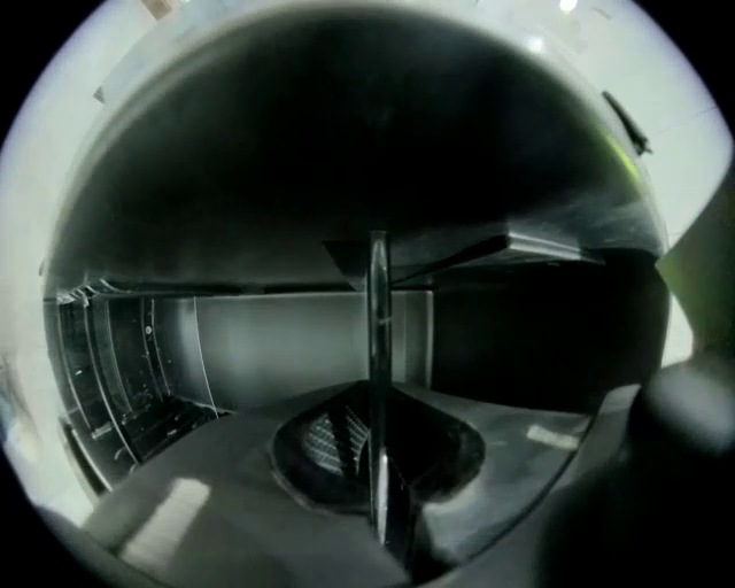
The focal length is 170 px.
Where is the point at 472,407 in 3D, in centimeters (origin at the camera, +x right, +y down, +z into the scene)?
(4.1, 4.4, 5.5)

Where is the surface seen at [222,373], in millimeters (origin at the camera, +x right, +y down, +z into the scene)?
(-327, 178, 299)

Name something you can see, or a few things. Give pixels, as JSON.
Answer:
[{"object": "thin shelf", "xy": [546, 247]}]

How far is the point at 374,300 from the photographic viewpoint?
0.245 feet

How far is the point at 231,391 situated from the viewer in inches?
11.87

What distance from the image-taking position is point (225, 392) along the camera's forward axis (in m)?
0.30

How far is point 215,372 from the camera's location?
29.6cm

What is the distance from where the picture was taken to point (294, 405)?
0.06m

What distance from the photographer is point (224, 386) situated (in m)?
0.30

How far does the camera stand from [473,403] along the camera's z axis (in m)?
0.06

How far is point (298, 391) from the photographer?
0.32 meters
